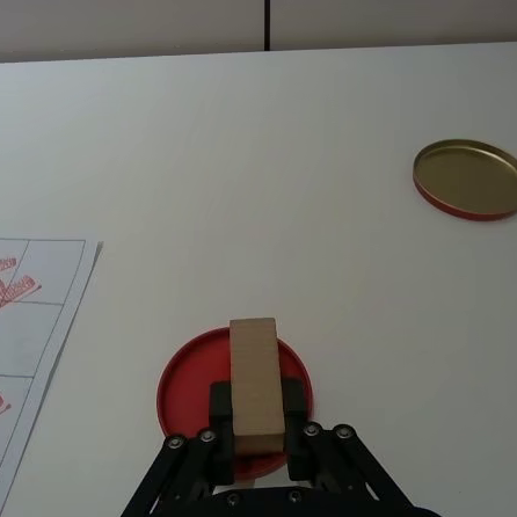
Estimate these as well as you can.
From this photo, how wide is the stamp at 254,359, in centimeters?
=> 1.8 cm.
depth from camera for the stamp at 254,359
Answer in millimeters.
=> 168 mm.
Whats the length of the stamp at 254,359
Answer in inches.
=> 1.9 in.
